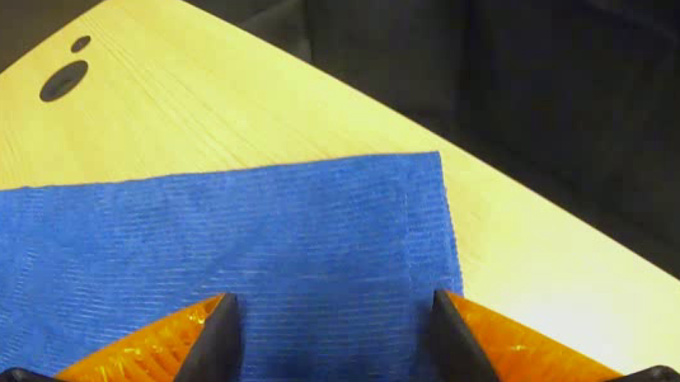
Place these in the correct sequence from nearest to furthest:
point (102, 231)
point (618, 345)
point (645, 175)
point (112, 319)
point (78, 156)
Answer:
point (618, 345)
point (112, 319)
point (102, 231)
point (78, 156)
point (645, 175)

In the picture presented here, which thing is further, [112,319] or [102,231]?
[102,231]

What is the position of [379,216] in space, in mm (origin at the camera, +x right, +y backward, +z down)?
(17, -172, 12)

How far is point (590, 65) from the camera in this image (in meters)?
0.428

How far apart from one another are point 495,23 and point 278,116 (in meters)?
0.413

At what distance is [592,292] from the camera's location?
14.2 centimetres

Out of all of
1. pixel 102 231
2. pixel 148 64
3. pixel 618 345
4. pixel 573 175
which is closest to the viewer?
pixel 618 345

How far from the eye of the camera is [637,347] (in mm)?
124

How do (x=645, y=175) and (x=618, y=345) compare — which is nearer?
(x=618, y=345)

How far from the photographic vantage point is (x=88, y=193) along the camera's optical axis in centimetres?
20.3

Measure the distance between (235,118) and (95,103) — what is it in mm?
131

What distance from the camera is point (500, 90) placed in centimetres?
56.5

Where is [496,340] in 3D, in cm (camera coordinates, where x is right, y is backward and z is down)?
(4.5, -10.5, 5.0)

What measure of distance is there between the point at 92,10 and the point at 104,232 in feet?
1.195

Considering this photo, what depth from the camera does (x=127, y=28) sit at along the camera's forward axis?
32.2 cm

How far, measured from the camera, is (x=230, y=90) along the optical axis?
0.242m

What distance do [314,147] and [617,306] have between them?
168 millimetres

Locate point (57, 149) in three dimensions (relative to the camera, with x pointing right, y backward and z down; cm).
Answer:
(-20.1, -23.9, -2.9)

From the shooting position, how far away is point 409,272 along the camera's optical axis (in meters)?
0.157

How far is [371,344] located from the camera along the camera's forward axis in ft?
0.468

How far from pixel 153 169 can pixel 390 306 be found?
6.08 inches

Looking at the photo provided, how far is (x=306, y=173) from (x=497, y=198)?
89mm

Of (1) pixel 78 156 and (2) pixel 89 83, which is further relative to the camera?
(2) pixel 89 83
